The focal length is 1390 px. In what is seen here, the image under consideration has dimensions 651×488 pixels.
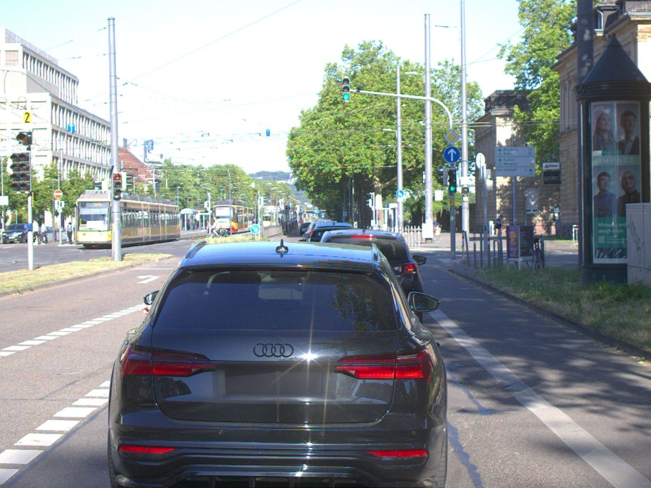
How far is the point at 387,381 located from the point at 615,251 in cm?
2321

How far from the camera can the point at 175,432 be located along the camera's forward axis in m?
6.95

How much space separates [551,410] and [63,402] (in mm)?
4169

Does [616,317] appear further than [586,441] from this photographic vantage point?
Yes

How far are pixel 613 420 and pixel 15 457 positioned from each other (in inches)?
188

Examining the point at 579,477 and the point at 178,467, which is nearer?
the point at 178,467

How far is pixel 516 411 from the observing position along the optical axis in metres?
12.0

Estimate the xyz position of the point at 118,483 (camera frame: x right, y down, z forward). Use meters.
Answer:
(-1.05, 1.21, 7.07)

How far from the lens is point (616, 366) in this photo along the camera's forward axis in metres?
15.6

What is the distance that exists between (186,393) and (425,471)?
125 centimetres

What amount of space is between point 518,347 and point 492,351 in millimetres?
759

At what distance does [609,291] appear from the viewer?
26359mm

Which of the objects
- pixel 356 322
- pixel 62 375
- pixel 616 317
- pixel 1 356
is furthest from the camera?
pixel 616 317

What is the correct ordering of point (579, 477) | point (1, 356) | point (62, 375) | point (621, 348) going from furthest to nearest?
point (621, 348), point (1, 356), point (62, 375), point (579, 477)

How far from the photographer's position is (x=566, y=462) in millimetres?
9188

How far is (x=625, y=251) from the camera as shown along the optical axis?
1154 inches

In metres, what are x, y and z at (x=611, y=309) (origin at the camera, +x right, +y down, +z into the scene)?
(4.62, 1.05, 22.51)

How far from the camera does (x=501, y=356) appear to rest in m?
16.7

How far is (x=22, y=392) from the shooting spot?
12577 mm

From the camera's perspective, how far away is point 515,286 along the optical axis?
30.0 meters

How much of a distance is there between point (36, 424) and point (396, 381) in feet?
15.1

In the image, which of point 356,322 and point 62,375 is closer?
point 356,322

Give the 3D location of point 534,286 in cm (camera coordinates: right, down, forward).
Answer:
(435, 89, 2912)
